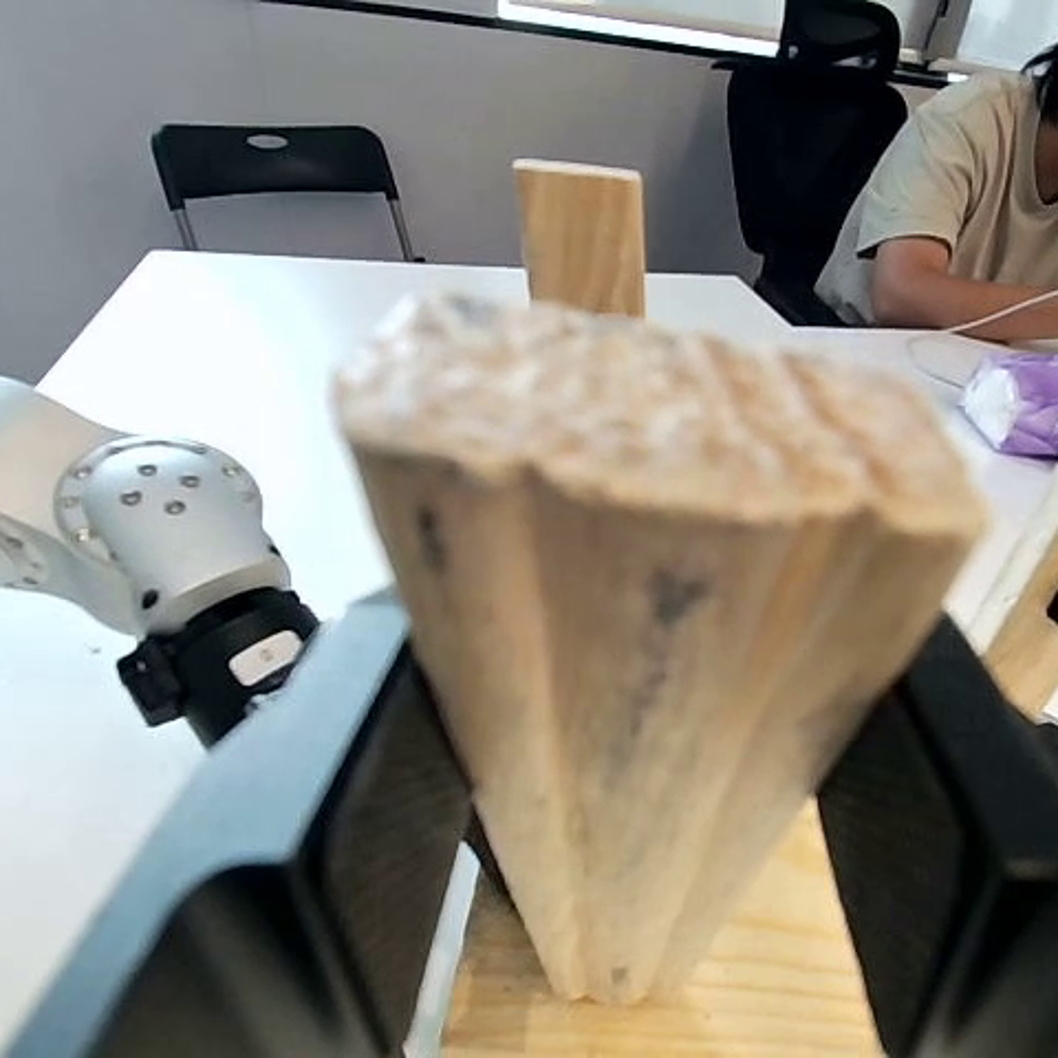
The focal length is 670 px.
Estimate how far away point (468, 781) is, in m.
0.079
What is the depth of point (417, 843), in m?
0.068
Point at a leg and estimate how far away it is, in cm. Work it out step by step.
Location: (635, 664)
Endpoints: (433, 687), (972, 479)
Apparent size = sqrt((972 - 433)^2 + (687 - 479)^2) = 578 px
True size: about 5.4 cm
Distance = focal length * true size / apparent size = 670 * 5.4 / 578 = 6.3 cm
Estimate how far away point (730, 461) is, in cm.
5.5
